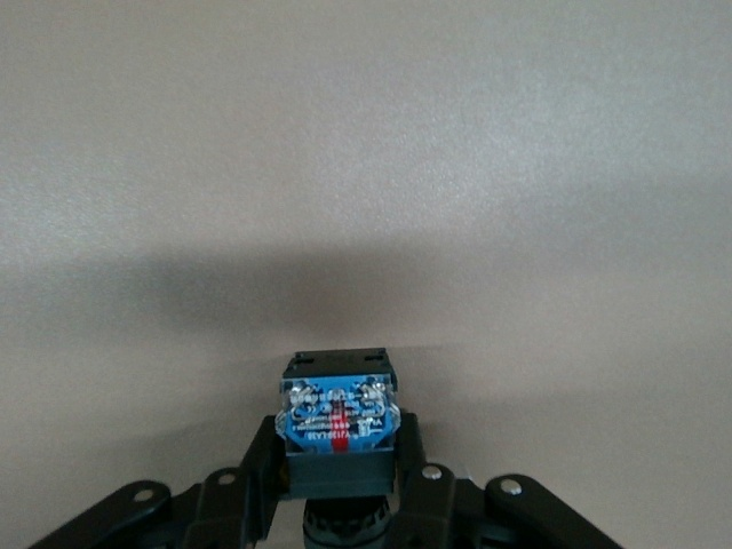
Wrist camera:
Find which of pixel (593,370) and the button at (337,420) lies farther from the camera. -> Pixel (593,370)
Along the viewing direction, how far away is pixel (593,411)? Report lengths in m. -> 0.156 m
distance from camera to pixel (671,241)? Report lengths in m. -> 0.149 m
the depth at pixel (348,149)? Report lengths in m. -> 0.147 m
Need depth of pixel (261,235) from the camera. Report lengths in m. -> 0.151 m
